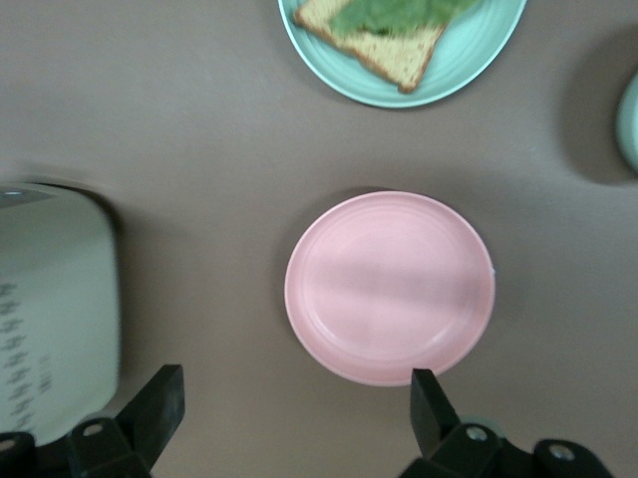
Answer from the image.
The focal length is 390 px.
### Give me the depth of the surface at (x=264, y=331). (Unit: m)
0.416 m

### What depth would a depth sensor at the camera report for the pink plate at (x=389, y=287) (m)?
0.394 m

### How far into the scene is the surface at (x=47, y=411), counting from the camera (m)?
0.311 m

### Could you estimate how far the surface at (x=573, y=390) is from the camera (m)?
0.413 m

